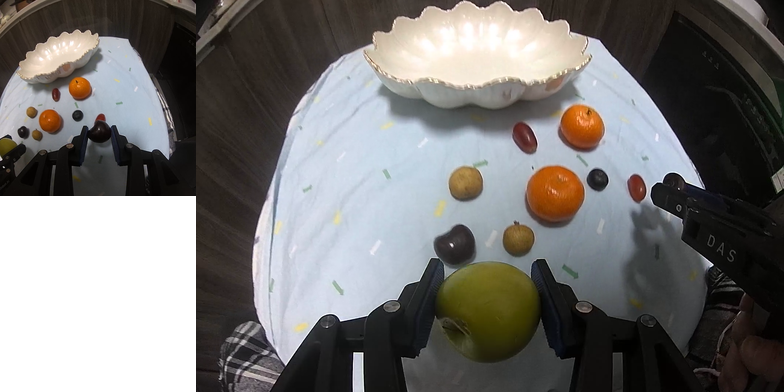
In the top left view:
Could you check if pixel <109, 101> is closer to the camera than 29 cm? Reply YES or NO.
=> YES
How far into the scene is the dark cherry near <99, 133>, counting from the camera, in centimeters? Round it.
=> 10 cm
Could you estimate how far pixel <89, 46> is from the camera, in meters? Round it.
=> 0.28 m
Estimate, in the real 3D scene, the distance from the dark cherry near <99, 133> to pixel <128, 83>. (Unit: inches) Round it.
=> 6 in
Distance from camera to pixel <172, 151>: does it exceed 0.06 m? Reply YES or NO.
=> YES
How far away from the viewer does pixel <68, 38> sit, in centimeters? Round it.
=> 32 cm
